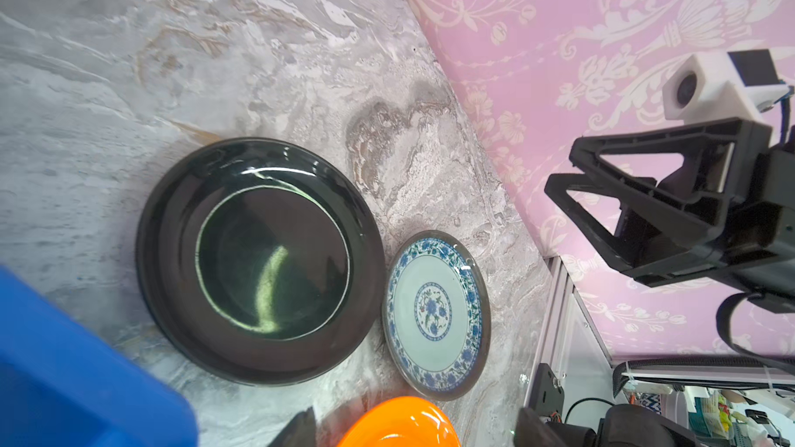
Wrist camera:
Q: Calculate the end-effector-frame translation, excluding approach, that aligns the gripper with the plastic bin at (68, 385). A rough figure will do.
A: Left by 3 inches; up by 1 inch
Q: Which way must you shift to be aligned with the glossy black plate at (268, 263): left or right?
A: Left
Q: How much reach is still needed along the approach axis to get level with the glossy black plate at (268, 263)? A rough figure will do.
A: 4 inches
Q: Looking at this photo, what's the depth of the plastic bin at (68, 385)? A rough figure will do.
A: 3 inches
